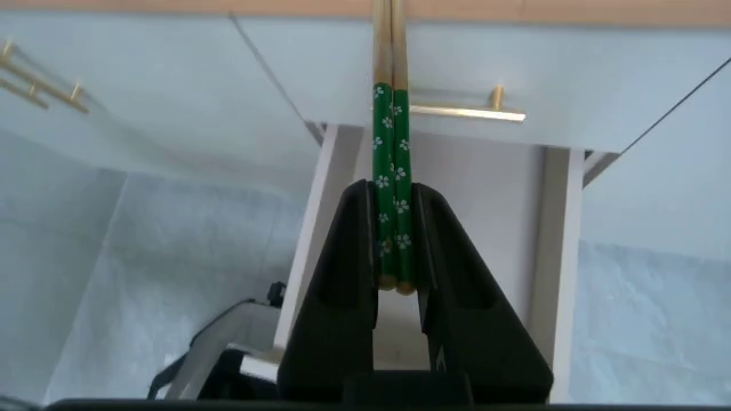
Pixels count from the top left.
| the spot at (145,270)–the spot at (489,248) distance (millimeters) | 996 |
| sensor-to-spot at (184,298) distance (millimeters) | 1054 |
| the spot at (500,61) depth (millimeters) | 291 |
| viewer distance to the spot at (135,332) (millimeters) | 1076 |
